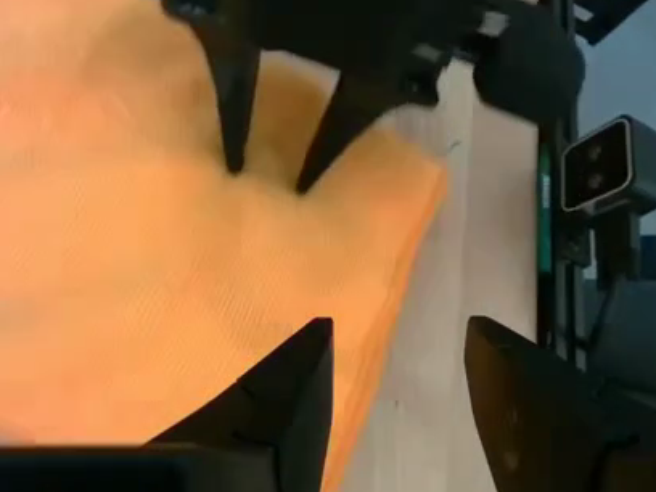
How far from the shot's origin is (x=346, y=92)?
0.208m

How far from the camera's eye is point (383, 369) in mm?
229

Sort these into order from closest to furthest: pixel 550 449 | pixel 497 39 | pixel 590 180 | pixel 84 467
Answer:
pixel 84 467, pixel 550 449, pixel 497 39, pixel 590 180

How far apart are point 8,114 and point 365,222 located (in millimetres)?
157

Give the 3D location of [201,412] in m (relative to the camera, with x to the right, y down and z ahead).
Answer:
(-0.016, 0.022, 0.068)

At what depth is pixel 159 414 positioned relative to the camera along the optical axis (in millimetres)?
193

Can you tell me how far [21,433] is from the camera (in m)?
0.177

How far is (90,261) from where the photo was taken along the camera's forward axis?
0.668ft

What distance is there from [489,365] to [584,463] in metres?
0.030

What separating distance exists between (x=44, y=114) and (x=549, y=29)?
0.208 m

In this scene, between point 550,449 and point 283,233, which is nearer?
point 550,449

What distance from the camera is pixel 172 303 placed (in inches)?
8.23

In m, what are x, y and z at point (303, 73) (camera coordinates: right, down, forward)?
(-0.013, -0.089, 0.271)

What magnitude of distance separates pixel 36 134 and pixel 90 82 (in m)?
0.033

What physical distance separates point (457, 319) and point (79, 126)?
0.190 m

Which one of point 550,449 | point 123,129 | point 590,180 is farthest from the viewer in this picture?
point 590,180

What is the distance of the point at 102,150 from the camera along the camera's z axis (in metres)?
0.221

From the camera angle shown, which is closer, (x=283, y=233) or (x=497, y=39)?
(x=497, y=39)

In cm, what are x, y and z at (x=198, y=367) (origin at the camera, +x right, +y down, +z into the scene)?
(-5.0, 4.7, 20.4)

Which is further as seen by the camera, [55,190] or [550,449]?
[55,190]

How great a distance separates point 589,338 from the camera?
0.270 metres

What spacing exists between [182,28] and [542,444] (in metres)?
0.247

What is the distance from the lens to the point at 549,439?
70 mm
